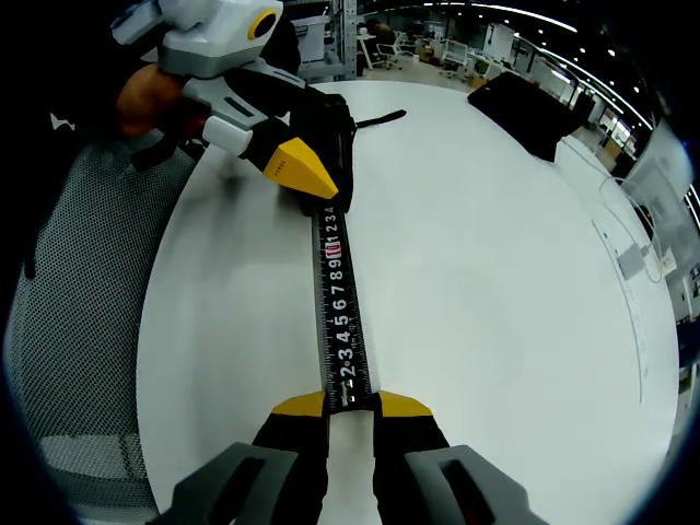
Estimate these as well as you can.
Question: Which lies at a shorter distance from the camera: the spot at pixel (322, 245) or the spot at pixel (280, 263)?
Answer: Should be the spot at pixel (322, 245).

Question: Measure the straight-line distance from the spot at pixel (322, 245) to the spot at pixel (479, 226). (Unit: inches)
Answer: Estimated: 5.4 inches.

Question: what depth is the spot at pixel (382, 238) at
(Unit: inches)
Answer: The spot at pixel (382, 238) sits about 6.7 inches away.

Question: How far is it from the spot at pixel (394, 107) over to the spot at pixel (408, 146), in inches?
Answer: roughly 4.7 inches

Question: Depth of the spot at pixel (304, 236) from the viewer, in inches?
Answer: 6.8 inches, roughly.

